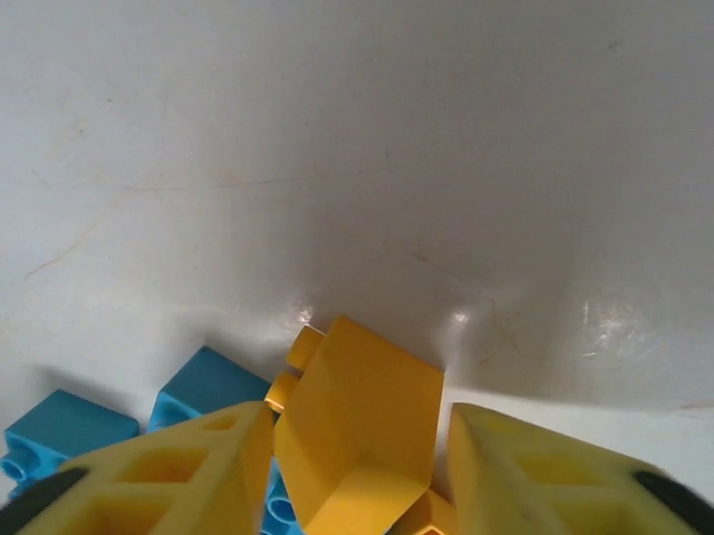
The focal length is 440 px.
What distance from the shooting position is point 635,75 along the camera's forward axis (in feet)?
0.23

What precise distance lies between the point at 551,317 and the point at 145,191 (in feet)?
0.31

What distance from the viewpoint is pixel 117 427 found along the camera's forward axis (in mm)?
139

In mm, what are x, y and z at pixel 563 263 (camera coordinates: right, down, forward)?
(40, -1, 84)

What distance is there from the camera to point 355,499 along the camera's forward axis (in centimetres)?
8.2

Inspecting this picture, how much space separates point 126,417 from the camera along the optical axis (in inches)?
5.59

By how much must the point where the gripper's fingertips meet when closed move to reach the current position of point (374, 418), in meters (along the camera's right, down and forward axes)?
(0.002, -0.005, -0.011)

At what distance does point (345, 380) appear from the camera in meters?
0.09

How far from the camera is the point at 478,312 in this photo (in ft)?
0.31

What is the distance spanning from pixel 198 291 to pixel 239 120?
0.04m

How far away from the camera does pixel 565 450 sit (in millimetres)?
70

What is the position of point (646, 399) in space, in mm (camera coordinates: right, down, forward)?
(62, 28, 92)

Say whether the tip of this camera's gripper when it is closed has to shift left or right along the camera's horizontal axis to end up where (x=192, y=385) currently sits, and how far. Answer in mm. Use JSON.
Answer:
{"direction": "left", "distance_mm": 42}

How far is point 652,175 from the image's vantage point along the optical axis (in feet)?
0.24

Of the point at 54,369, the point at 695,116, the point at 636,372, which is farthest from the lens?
the point at 54,369

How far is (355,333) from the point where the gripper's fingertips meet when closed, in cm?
1.9

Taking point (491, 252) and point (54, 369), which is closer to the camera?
point (491, 252)

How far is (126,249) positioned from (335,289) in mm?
56

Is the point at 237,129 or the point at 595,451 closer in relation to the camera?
the point at 595,451

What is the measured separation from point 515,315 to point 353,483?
0.152 feet

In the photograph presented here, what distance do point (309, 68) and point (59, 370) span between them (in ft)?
0.42

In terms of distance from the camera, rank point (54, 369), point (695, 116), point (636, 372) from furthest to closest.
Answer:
point (54, 369), point (636, 372), point (695, 116)

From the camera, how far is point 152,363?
12.8 centimetres

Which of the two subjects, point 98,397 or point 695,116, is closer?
point 695,116

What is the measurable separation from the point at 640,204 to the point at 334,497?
0.08 metres

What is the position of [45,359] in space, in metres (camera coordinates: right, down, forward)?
(-0.100, 0.030, 0.140)

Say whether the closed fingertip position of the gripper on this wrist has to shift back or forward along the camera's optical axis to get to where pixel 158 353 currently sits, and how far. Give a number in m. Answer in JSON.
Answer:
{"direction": "forward", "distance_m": 0.031}
